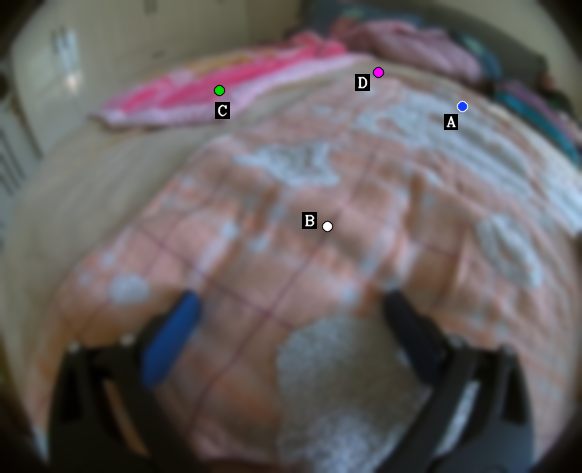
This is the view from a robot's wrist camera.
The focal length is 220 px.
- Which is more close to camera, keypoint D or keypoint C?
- keypoint C
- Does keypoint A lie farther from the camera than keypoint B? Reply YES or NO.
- YES
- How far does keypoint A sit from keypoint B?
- 17 in
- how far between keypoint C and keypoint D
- 16 in
